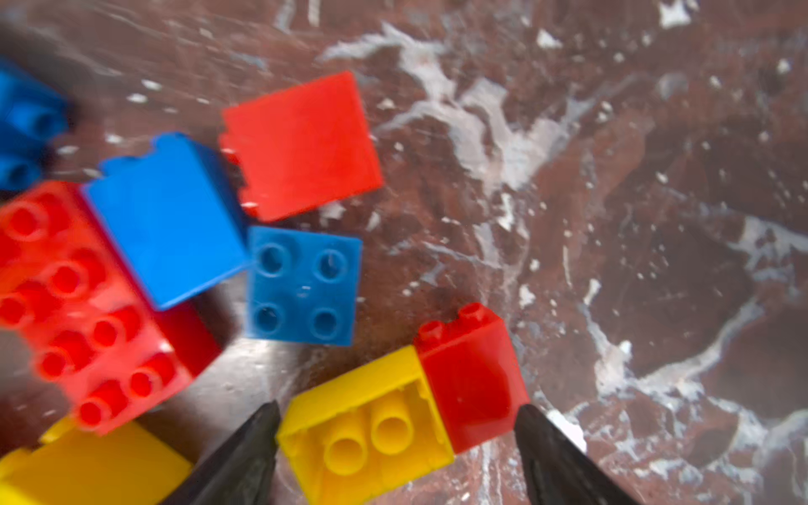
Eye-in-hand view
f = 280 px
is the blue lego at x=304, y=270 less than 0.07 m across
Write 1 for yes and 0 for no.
1
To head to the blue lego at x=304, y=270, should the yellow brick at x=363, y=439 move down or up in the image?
Up.
